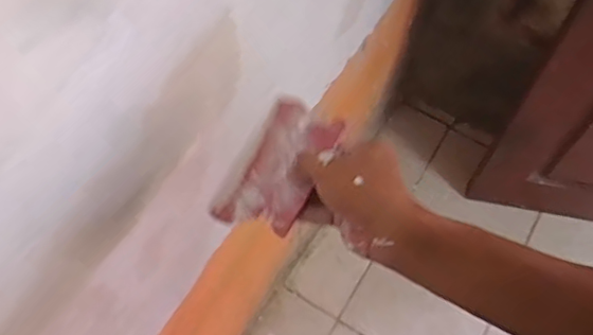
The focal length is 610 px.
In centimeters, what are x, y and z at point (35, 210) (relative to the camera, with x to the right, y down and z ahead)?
(-17.0, 2.8, 39.5)

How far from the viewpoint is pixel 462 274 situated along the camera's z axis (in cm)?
41.7

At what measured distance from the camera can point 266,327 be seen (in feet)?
4.617

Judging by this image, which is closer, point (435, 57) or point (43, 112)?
point (43, 112)

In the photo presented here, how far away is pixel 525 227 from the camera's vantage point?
5.236 ft

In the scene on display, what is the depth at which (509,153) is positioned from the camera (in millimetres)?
1401

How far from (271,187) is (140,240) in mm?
177

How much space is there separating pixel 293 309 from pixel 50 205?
1081mm

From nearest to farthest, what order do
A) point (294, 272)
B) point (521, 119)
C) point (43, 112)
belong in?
1. point (43, 112)
2. point (521, 119)
3. point (294, 272)

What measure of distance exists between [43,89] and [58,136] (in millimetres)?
43

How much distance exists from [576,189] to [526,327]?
45.43 inches

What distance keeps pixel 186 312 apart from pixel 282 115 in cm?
44.0

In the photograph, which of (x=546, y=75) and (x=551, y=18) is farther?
(x=551, y=18)

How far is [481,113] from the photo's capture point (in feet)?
5.724

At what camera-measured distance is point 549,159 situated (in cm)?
138.7

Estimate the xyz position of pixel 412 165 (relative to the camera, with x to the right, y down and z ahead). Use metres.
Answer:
(0.302, -0.004, 1.578)

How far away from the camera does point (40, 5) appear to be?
1.021 feet

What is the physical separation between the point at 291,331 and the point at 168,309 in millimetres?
664

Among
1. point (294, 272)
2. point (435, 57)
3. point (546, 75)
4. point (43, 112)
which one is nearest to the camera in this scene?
point (43, 112)

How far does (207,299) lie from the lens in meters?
0.931

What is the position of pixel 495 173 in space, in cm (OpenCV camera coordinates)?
(48.5, 1.4, 148.2)

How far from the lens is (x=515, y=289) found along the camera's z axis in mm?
417
